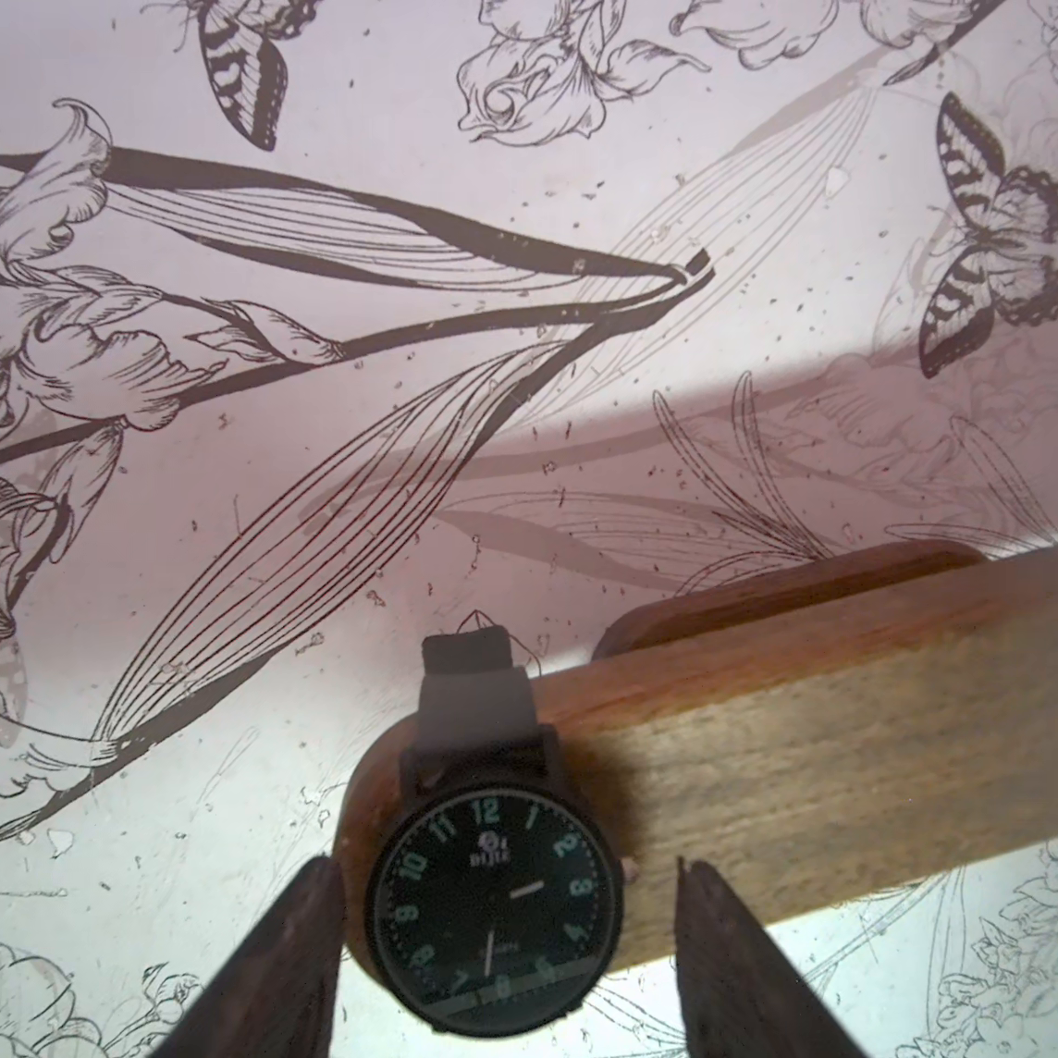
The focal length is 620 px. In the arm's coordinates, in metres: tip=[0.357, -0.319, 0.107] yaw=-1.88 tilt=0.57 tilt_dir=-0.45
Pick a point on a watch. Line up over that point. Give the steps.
Watch: pixel (494, 900)
Spot straight below the gripper: (514, 896)
Error right in the image ≈ -0.003 m
Error up in the image ≈ 0.001 m
Image right, in the arm's axes = (cos(yaw), sin(yaw)) = (cos(-1.88), sin(-1.88)) = (-0.304, -0.953)
Image up, in the arm's axes = (-sin(yaw), cos(yaw)) = (0.953, -0.304)
Move = error right × image right + error up × image up = -0.003 × (-0.304, -0.953) + 0.001 × (0.953, -0.304) = (0.002, 0.003) m
Target = tip + move = (0.357, -0.319) + (0.002, 0.003) = (0.359, -0.316) m
Length of the move = √(0.002² + 0.003²) = 0.004 m
Lined up to begin with (within 0.02 m)? 0.004 < 0.02, so yes
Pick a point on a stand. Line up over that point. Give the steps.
Stand: pixel (904, 730)
Spot straight below the gripper: (514, 896)
Error right in the image ≈ 0.071 m
Error up in the image ≈ 0.021 m
Image right, in the arm's axes = (cos(yaw), sin(yaw)) = (cos(-1.88), sin(-1.88)) = (-0.304, -0.953)
Image up, in the arm's axes = (-sin(yaw), cos(yaw)) = (0.953, -0.304)
Move = error right × image right + error up × image up = 0.071 × (-0.304, -0.953) + 0.021 × (0.953, -0.304) = (-0.002, -0.074) m
Target = tip + move = (0.357, -0.319) + (-0.002, -0.074) = (0.355, -0.393) m
Length of the move = √((-0.002)² + (-0.074)²) = 0.074 m
Lined up to begin with (within 0.02 m)? 0.074 ≥ 0.02, so no
